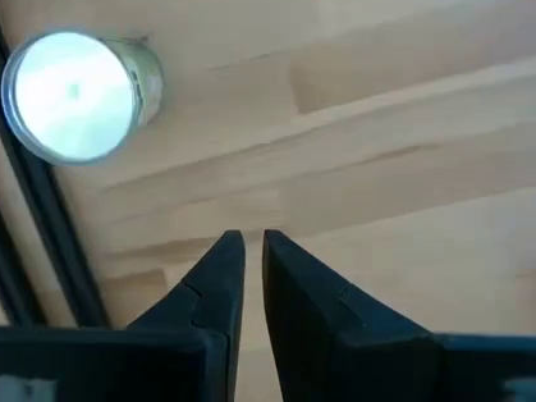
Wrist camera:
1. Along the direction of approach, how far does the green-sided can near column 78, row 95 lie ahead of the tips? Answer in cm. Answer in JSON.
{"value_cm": 10.6}
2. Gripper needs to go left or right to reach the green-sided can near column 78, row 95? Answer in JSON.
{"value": "left"}
